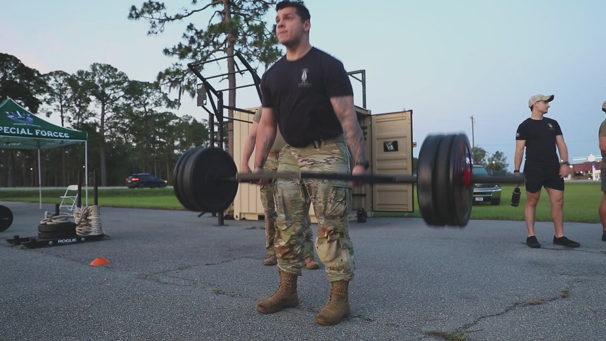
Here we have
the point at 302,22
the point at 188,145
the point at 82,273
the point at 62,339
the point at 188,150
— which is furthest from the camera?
the point at 188,145

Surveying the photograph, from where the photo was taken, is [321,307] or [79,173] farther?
[79,173]

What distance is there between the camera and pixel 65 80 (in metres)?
41.7

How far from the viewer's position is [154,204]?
591 inches

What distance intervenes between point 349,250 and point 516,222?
6239 millimetres

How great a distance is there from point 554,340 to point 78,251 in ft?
16.0

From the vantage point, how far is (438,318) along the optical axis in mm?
2482

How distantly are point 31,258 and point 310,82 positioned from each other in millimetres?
3829

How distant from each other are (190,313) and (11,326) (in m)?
0.97

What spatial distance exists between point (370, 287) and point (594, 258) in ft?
8.43

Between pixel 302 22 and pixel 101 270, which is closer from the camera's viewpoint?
pixel 302 22

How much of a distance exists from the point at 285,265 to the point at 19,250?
4.04 meters

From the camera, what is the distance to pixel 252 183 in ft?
9.44

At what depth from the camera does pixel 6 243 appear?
571 centimetres

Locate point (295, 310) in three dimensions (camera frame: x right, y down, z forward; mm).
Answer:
(-50, 889, 2691)

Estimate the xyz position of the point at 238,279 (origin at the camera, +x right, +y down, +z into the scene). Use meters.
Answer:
(-0.54, 0.90, 3.51)

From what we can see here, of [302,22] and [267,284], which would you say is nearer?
[302,22]

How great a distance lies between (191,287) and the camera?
3248mm

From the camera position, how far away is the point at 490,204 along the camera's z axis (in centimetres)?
1323

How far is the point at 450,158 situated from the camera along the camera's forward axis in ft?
6.88

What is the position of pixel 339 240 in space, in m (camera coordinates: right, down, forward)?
(0.22, 0.42, 2.55)

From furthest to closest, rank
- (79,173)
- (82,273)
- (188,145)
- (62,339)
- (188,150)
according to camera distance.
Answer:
(188,145)
(79,173)
(82,273)
(188,150)
(62,339)

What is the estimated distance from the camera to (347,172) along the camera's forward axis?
103 inches
